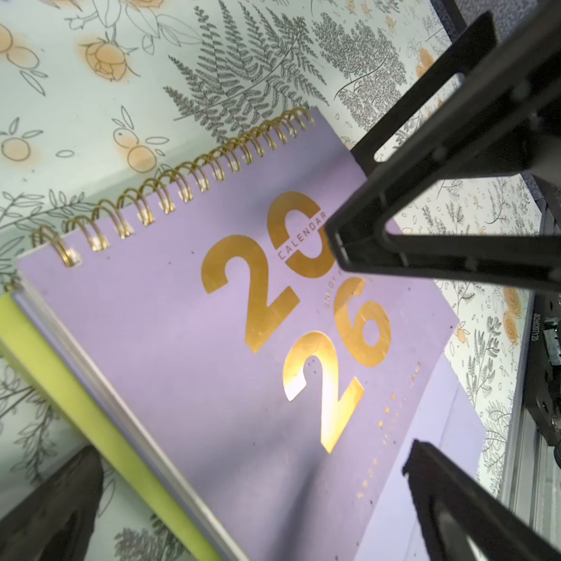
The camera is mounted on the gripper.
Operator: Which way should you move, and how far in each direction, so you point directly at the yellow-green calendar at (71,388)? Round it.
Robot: 0.05m left, 0.02m up
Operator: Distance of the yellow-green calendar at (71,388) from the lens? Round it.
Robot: about 0.09m
